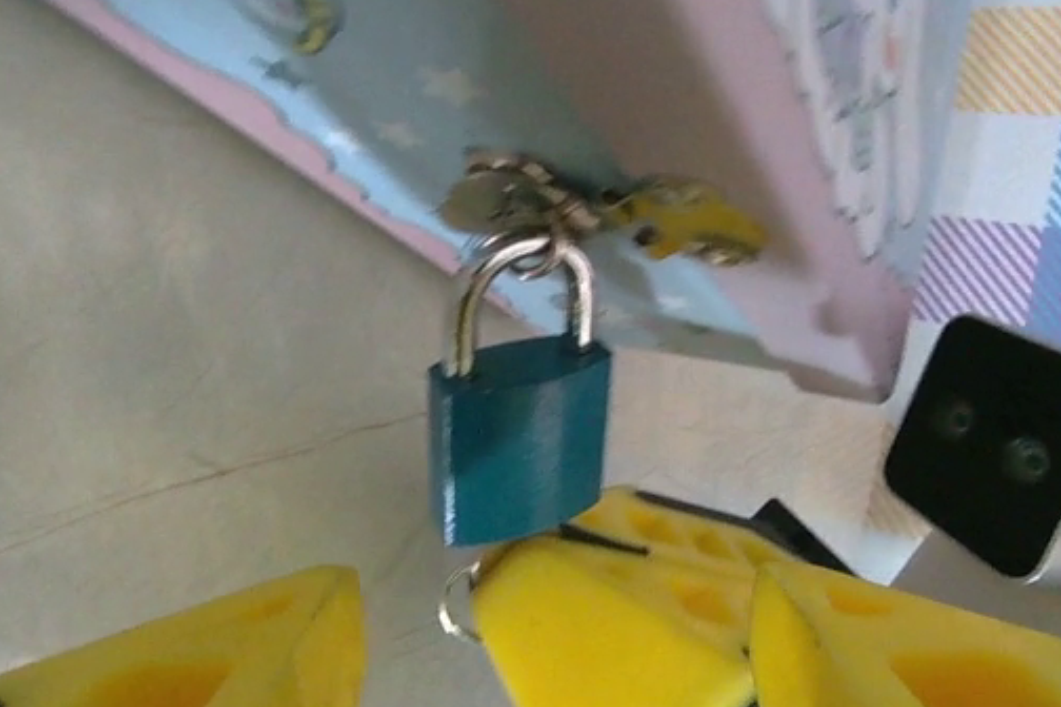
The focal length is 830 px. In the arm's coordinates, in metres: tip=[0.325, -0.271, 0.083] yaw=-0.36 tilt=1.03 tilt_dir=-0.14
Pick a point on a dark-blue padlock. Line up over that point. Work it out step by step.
Dark-blue padlock: pixel (516, 409)
Going straight down, the gripper lands at: (199, 473)
Offset right in the image ~ 0.011 m
Offset up in the image ~ 0.018 m
Image right, in the arm's axes = (cos(yaw), sin(yaw)) = (cos(-0.36), sin(-0.36)) = (0.936, -0.352)
Image up, in the arm's axes = (-sin(yaw), cos(yaw)) = (0.352, 0.936)
Move = offset right * image right + offset up * image up = 0.011 * (0.936, -0.352) + 0.018 * (0.352, 0.936) = (0.017, 0.013) m
New position = tip + move = (0.325, -0.271) + (0.017, 0.013) = (0.342, -0.258) m
Distance to move = sqrt(0.017**2 + 0.013**2) = 0.021 m
Lined up to begin with (within 0.02 m)? 0.021 >= 0.02, so no
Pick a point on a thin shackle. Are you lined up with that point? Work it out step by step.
Thin shackle: pixel (474, 280)
Going straight down, the gripper lands at: (199, 473)
Offset right in the image ~ 0.007 m
Offset up in the image ~ 0.035 m
Image right, in the arm's axes = (cos(yaw), sin(yaw)) = (cos(-0.36), sin(-0.36)) = (0.936, -0.352)
Image up, in the arm's axes = (-sin(yaw), cos(yaw)) = (0.352, 0.936)
Move = offset right * image right + offset up * image up = 0.007 * (0.936, -0.352) + 0.035 * (0.352, 0.936) = (0.019, 0.030) m
New position = tip + move = (0.325, -0.271) + (0.019, 0.030) = (0.344, -0.241) m
Distance to move = sqrt(0.019**2 + 0.030**2) = 0.036 m
Lined up (within 0.02 m)? 0.036 >= 0.02, so no
